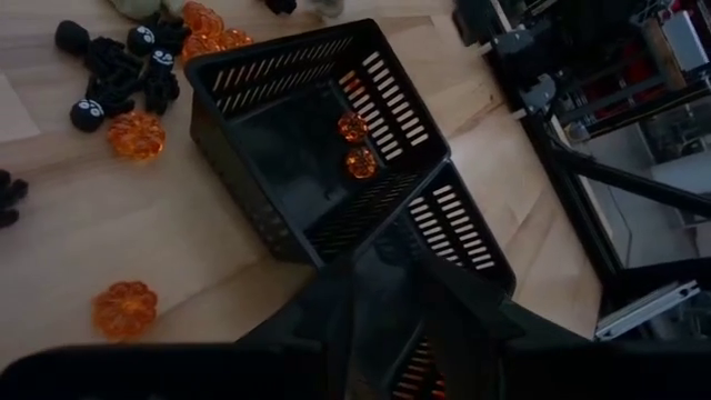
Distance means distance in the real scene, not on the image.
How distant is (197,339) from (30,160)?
0.342ft

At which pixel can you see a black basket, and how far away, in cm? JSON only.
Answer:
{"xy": [323, 133], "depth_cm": 26.2}

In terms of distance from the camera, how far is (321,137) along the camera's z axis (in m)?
0.26

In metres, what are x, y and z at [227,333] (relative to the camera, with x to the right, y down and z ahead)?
(-0.066, 0.065, 0.179)

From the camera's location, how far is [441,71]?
0.42 metres

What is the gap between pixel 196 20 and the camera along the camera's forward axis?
210mm

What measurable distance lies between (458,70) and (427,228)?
10.15 inches

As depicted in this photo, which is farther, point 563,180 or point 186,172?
point 563,180

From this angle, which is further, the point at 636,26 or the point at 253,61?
the point at 636,26

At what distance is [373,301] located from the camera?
9.76 inches

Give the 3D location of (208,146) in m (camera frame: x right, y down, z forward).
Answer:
(-0.075, -0.029, 0.180)

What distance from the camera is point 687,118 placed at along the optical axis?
3.65m

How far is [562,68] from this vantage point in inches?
19.27

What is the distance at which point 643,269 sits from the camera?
536 millimetres

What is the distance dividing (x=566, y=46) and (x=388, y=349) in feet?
1.52

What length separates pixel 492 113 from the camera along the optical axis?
482 millimetres

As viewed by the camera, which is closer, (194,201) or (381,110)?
(194,201)

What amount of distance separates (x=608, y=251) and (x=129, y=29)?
0.66 m
